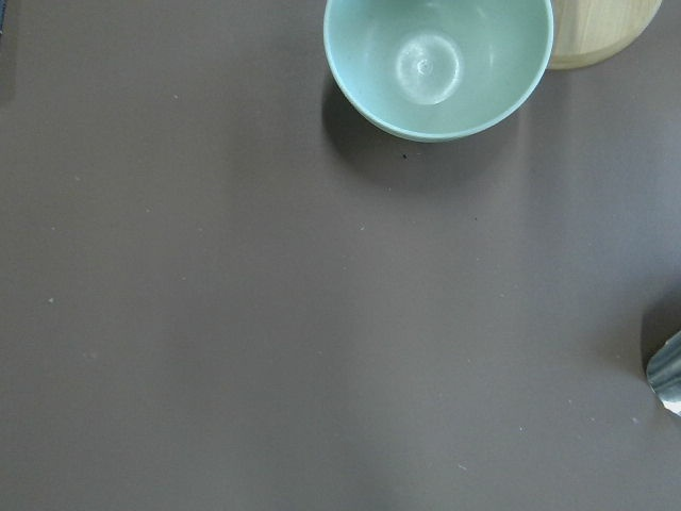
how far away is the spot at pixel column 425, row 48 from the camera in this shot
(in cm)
It's 33.9 cm away.
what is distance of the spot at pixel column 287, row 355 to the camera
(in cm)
Looks like 34.0 cm.
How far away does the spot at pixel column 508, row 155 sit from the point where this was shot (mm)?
Maybe 340 mm.
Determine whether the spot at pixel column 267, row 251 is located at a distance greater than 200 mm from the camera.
yes
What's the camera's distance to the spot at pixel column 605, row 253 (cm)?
Somewhere near 33.3 cm.
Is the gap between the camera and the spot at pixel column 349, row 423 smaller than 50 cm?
yes
